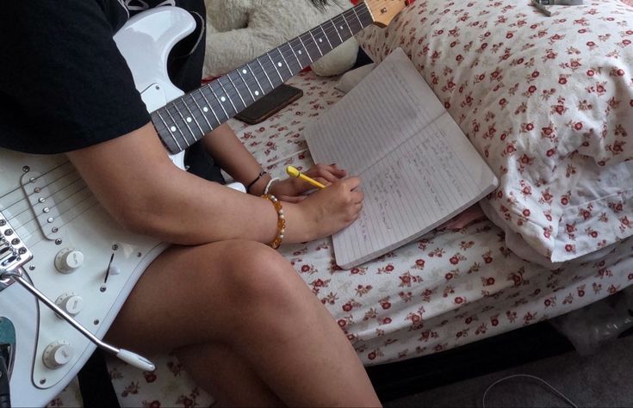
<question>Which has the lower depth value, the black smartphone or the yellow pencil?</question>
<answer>the yellow pencil</answer>
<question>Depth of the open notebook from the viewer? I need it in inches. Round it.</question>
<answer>39 inches</answer>
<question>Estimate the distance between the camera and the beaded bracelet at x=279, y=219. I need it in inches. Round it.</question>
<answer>35 inches</answer>
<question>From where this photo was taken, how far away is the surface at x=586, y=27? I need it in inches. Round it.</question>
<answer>35 inches</answer>
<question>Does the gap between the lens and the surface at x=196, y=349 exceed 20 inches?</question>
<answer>yes</answer>
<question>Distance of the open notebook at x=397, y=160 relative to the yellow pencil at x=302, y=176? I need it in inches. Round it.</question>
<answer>6 inches</answer>
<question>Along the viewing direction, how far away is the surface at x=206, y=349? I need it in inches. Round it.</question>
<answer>33 inches</answer>
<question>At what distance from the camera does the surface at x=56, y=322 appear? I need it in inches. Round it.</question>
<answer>30 inches</answer>
